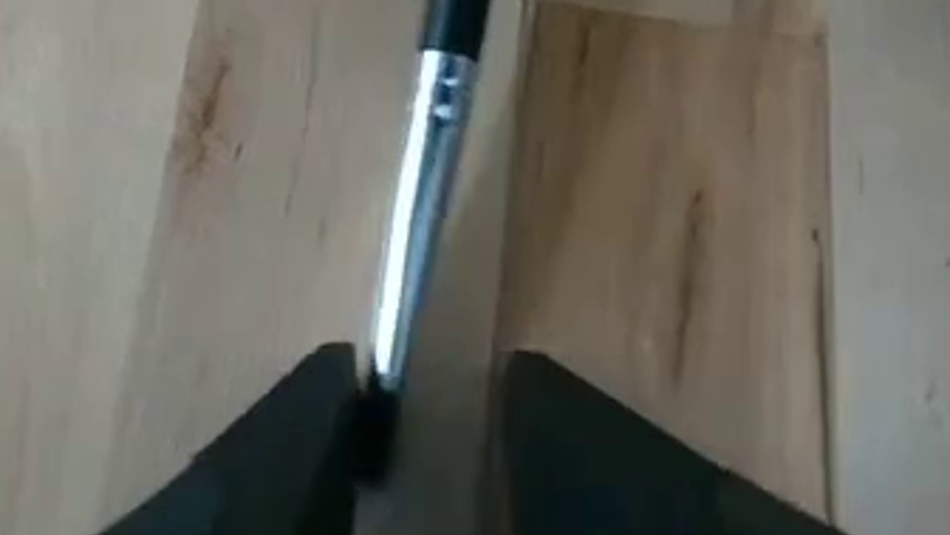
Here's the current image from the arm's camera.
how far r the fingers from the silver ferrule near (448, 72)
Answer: 3.8 cm
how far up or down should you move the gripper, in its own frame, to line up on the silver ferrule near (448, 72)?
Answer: 3.7 cm up
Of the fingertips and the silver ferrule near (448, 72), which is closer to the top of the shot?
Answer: the silver ferrule near (448, 72)
